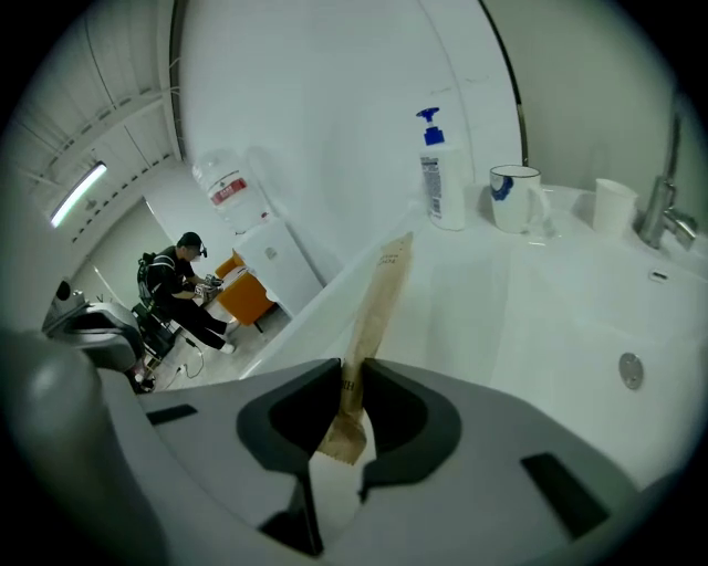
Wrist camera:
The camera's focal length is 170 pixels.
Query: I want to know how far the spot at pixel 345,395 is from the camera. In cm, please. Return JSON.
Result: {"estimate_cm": 9.6}
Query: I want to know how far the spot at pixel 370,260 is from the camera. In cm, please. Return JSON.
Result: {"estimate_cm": 25.7}
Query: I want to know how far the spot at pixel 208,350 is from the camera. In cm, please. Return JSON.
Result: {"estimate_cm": 155.9}
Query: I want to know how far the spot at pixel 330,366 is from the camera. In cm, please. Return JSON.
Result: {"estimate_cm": 9.2}
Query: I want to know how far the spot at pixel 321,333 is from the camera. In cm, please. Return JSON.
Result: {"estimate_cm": 18.4}
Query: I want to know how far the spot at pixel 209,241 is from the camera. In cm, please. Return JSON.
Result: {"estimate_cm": 235.1}
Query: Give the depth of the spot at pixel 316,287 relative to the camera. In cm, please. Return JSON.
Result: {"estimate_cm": 109.8}
